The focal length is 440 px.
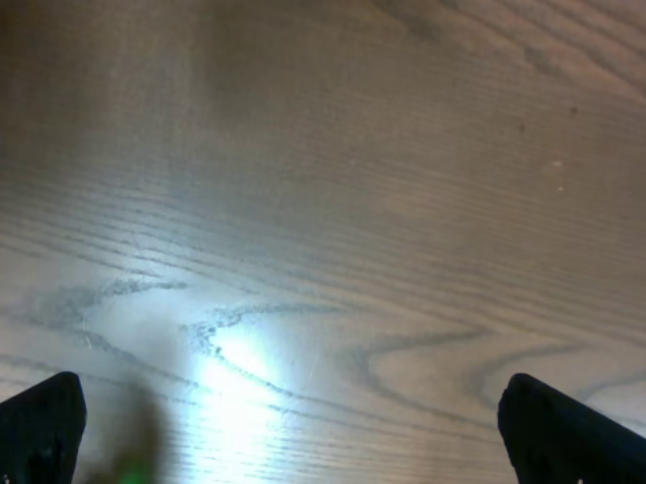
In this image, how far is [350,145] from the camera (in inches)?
10.96

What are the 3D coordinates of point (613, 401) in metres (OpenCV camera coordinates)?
(0.240, 0.133, 0.379)

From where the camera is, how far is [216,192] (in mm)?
266

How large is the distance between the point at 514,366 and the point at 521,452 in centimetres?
28.7

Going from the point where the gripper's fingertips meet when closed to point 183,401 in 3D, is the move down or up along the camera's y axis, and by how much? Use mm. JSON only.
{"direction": "down", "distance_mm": 77}

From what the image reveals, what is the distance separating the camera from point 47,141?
238 millimetres

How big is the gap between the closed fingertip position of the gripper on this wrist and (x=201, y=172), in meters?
0.20

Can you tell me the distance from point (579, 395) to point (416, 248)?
0.20 metres

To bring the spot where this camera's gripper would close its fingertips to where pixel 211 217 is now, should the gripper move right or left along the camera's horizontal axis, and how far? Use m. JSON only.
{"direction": "left", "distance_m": 0.062}

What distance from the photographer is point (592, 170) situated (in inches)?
12.66

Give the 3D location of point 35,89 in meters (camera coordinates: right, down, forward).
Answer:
(-0.160, -0.085, 0.230)

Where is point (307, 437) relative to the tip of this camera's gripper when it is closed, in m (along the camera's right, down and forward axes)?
(-0.004, 0.112, 0.230)

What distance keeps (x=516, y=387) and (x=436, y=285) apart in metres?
0.23

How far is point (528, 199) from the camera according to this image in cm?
31.6

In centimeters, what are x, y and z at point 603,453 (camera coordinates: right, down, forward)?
(4.1, 3.1, 6.7)

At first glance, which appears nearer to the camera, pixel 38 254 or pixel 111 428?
pixel 38 254

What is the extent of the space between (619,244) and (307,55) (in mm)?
270

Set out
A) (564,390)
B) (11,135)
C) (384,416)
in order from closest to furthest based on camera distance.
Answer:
(11,135) → (384,416) → (564,390)

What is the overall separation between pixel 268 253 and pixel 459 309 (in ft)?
0.48

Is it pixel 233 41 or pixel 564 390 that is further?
pixel 564 390

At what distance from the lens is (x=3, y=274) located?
250mm

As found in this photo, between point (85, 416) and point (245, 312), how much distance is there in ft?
0.64

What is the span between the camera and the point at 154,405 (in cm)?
29.2

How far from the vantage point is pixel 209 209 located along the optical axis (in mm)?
268

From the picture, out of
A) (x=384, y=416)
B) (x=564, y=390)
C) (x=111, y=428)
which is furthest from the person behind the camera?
(x=564, y=390)

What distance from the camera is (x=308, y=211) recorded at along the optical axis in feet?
0.93
